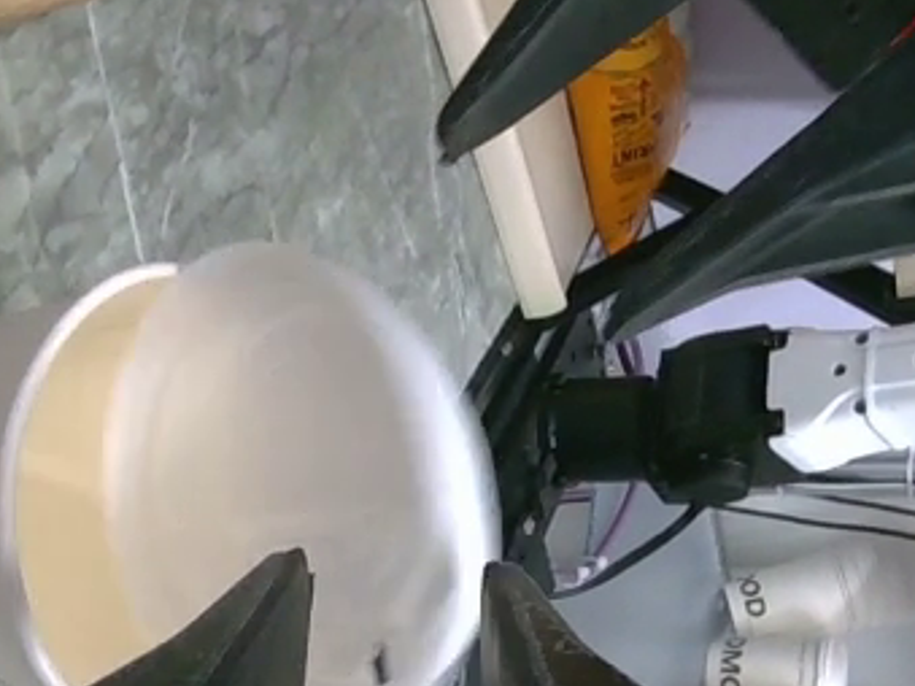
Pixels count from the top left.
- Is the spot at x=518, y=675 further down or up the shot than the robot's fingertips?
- down
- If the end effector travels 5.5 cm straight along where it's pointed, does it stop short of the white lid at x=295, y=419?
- no
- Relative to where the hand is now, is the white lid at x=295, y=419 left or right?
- left
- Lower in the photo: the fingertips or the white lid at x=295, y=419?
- the fingertips
